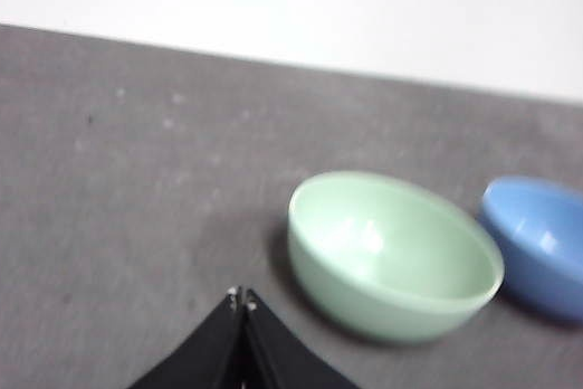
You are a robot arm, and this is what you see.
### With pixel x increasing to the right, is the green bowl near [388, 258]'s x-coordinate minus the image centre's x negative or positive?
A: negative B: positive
B

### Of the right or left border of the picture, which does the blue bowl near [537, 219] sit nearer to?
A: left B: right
B

